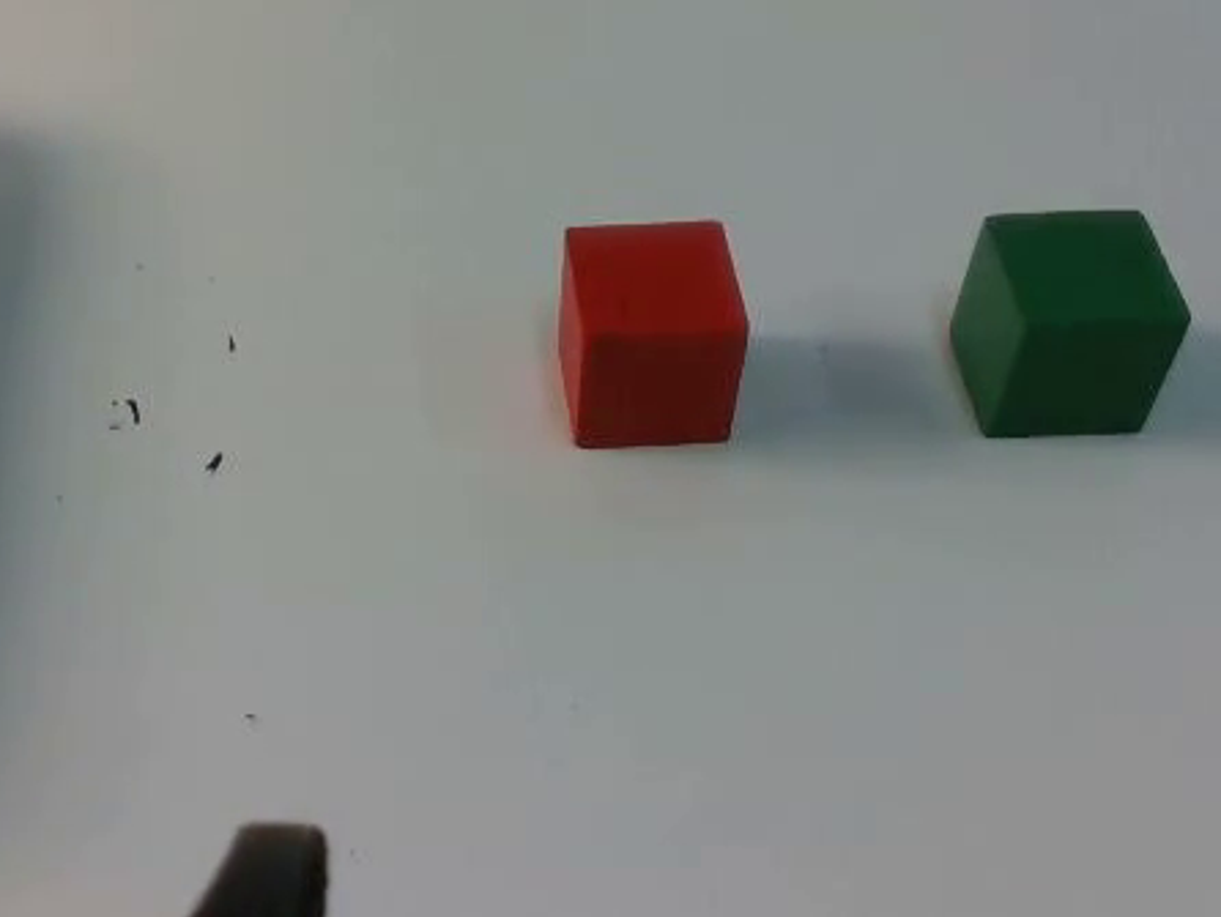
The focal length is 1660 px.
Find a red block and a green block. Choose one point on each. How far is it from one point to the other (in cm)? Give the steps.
Red block: pixel (652, 316), depth ≈ 48.2 cm
Green block: pixel (1071, 316), depth ≈ 47.7 cm
Offset across the image ≈ 11.7 cm
Depth offset = 48.2 - 47.7 = 0.5 cm
Total distance = sqrt(offset across the image^2 + depth offset^2) = sqrt(11.7^2 + 0.5^2) = 11.7 cm
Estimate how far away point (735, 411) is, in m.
0.522
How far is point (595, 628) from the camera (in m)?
0.468
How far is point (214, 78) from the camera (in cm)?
64.5
